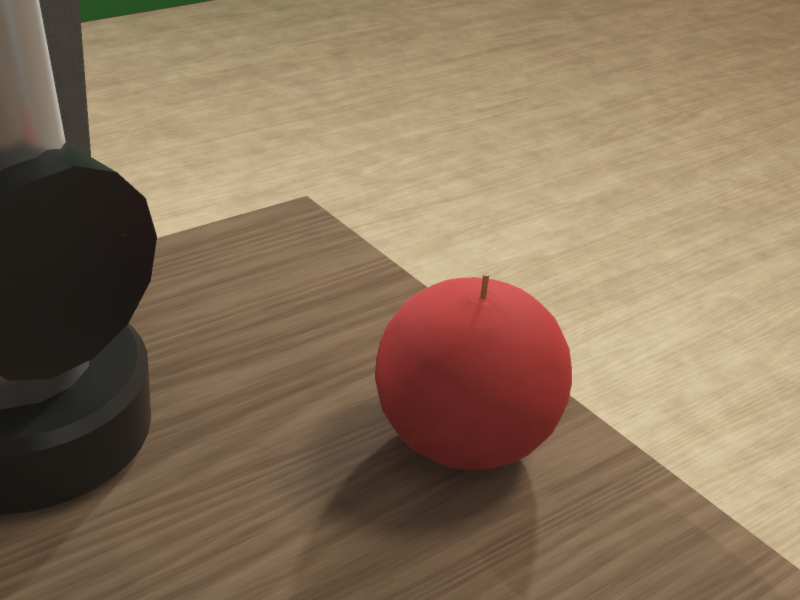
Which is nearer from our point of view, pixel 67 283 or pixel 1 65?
pixel 1 65

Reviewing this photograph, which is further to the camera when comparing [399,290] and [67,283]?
[399,290]

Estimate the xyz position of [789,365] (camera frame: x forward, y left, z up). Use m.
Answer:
(1.992, -0.648, -0.109)

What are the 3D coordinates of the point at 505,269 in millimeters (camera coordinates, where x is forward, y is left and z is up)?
(2182, -192, 56)

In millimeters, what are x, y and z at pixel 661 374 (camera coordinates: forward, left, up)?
(1944, -425, -121)

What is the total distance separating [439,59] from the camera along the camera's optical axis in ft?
9.86

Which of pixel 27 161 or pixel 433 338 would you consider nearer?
pixel 27 161

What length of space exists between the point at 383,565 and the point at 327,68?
2568 mm

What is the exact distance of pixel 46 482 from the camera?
0.43 meters

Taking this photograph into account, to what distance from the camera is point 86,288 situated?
41.2 cm

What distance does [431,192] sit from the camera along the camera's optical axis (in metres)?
2.41

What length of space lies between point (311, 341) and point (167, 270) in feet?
0.29

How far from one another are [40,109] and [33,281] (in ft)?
0.18

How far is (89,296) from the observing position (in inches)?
16.34

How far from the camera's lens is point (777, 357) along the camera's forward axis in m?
2.01

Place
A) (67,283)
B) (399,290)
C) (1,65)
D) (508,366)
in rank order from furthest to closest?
(399,290)
(508,366)
(67,283)
(1,65)

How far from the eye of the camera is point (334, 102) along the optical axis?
2742mm

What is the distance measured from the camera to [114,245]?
414 millimetres

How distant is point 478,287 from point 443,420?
5.4 cm

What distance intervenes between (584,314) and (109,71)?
135.2 cm

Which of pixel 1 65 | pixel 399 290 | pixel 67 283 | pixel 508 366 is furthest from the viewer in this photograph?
pixel 399 290

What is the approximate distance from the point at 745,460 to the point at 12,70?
1.57 meters

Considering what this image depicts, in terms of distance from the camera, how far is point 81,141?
0.92 metres
